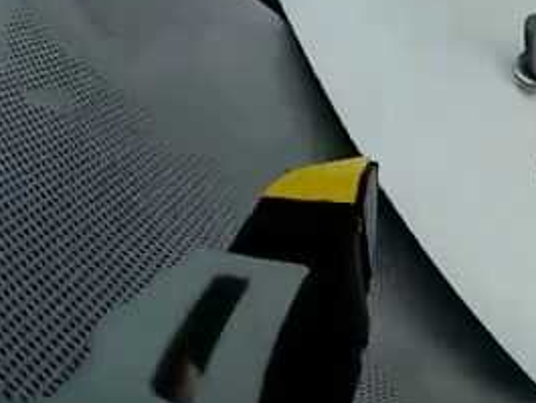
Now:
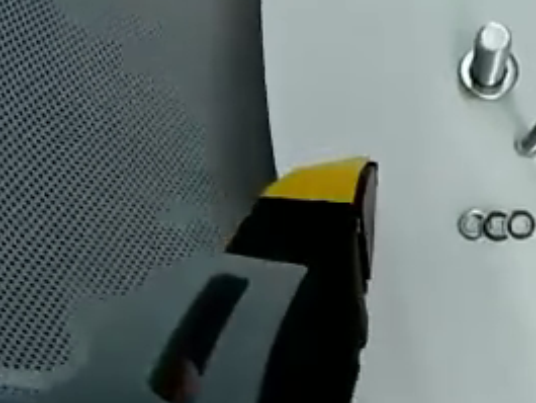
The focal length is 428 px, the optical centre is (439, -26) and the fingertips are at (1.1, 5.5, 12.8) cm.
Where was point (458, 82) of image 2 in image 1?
[514, 80]
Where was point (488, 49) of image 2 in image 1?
out of view
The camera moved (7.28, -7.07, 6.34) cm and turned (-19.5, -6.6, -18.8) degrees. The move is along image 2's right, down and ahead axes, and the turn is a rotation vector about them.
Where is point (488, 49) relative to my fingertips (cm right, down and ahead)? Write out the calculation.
Same point in image 1: out of view, so can't triangulate
Depth by eye ≈ 21.3 cm
Right of the camera = (x - centre x) * depth / focal length = (488 - 439) * 21.3 / 428 = 2.4 cm
Down from the camera = (y - centre y) * depth / focal length = (49 - (-26)) * 21.3 / 428 = 3.7 cm
From the fingertips = (right, down, depth) - fingertips = (2.4, 3.7, 21.3) - (1.1, 5.5, 12.8) = (1.3, -1.8, 8.5) cm
Between the fingers? no
